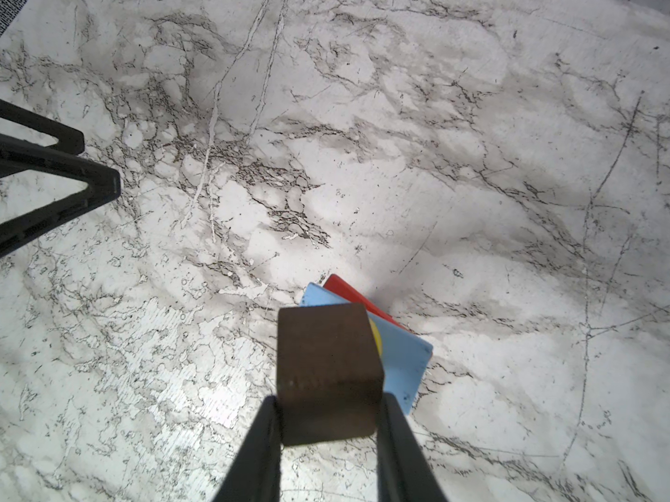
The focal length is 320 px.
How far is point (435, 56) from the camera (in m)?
0.31
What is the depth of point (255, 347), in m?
0.28
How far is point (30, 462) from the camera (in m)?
0.30
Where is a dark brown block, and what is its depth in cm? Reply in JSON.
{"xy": [330, 376], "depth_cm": 8.5}
